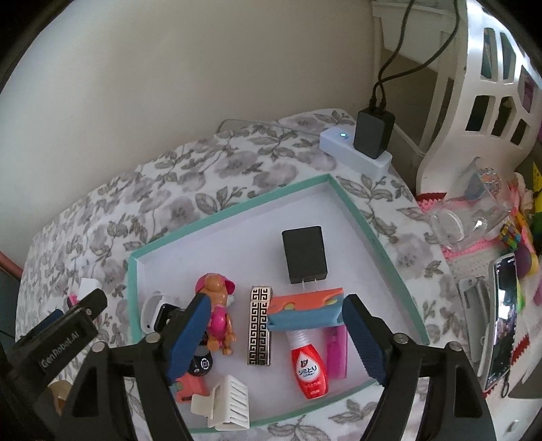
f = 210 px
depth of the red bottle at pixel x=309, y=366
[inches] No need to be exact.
6 inches
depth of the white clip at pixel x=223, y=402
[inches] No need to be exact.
5 inches
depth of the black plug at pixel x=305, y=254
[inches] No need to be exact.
8 inches
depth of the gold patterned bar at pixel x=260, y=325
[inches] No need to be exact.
7 inches
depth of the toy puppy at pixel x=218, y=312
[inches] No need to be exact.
7 inches
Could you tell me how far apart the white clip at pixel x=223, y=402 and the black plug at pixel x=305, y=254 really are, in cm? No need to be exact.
16 centimeters
